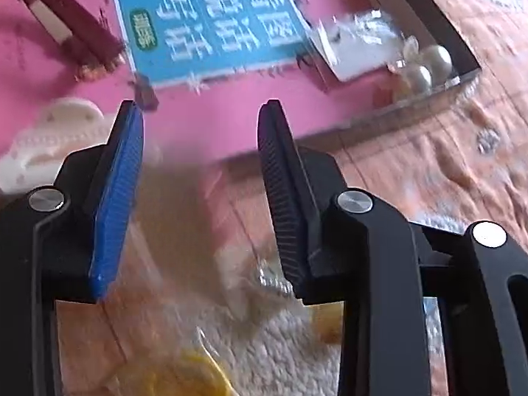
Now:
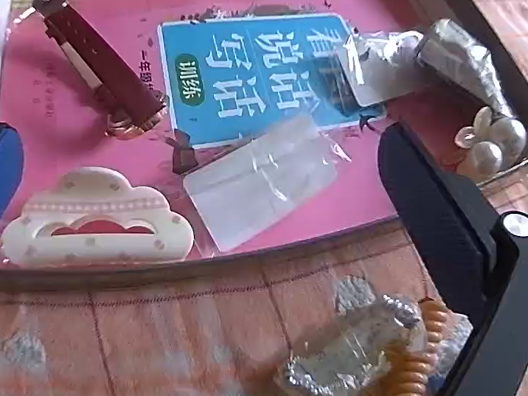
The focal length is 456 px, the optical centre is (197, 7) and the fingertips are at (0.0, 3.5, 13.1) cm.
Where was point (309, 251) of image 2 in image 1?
[261, 168]
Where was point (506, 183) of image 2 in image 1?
[435, 108]
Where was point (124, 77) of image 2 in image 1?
[90, 26]
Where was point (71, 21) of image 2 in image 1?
out of view
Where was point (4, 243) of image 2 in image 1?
out of view
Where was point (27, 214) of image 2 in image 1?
[15, 149]
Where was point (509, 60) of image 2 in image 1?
[432, 5]
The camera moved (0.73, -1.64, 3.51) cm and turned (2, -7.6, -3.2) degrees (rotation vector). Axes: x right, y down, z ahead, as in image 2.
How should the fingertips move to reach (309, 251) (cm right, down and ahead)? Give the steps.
Same point in image 1: (261, 168)
Lens distortion: too large to triangulate
Estimated depth: about 16.6 cm
Right of the camera: about 4.7 cm
Down from the camera: about 10.2 cm
Offset = (right, down, depth) - fingertips = (4.7, 10.2, 16.6) - (0.0, 3.5, 13.1) = (4.7, 6.7, 3.5) cm
Would the fingertips close on that exact spot? no
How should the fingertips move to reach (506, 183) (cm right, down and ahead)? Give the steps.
Same point in image 1: (435, 108)
Lens distortion: too large to triangulate
Estimated depth: about 19.7 cm
Right of the camera: about 17.2 cm
Down from the camera: about 9.9 cm
Offset = (right, down, depth) - fingertips = (17.2, 9.9, 19.7) - (0.0, 3.5, 13.1) = (17.2, 6.4, 6.6) cm
Would the fingertips close on that exact spot? no
